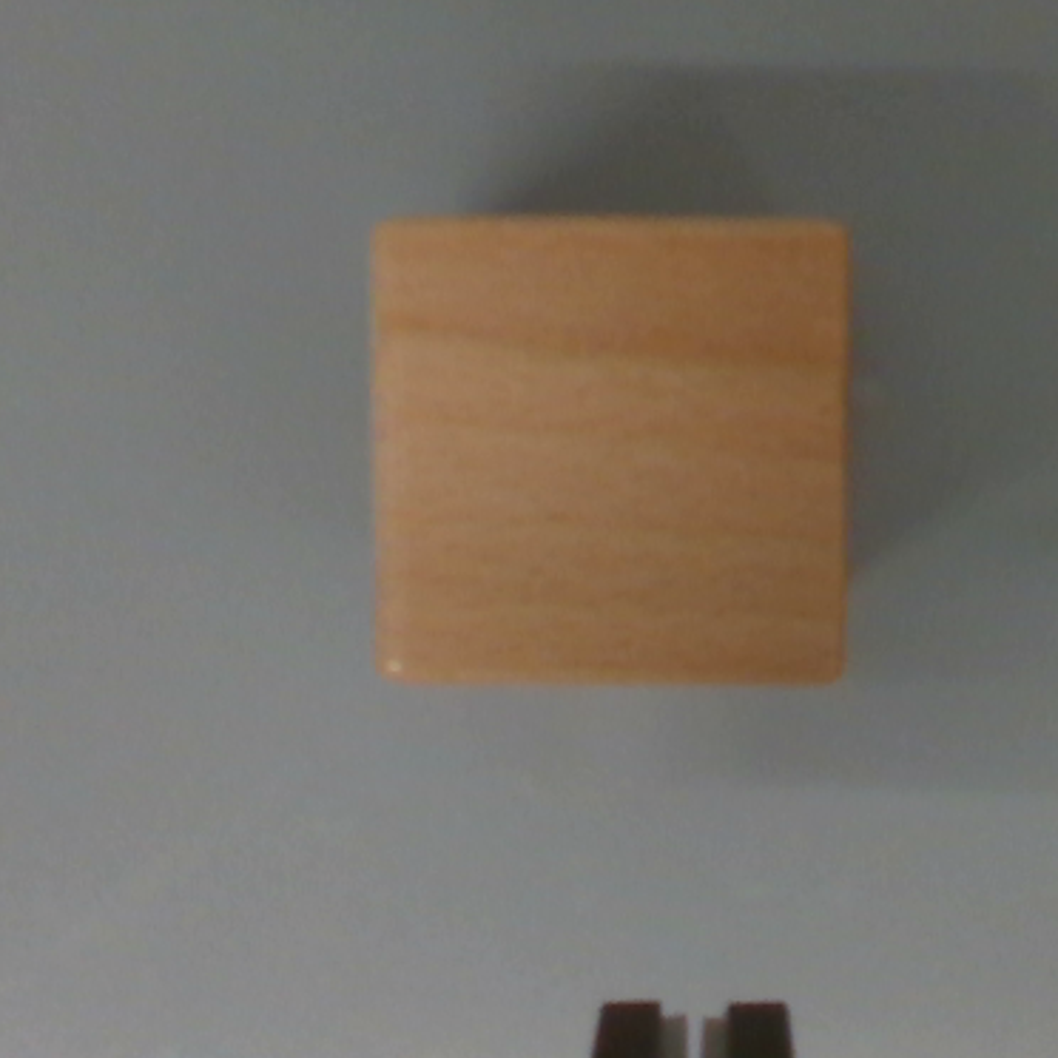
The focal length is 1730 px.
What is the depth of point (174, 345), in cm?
19.8
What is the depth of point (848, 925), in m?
0.204
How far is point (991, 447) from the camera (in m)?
0.201
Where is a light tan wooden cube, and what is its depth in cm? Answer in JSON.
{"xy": [610, 450], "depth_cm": 16.0}
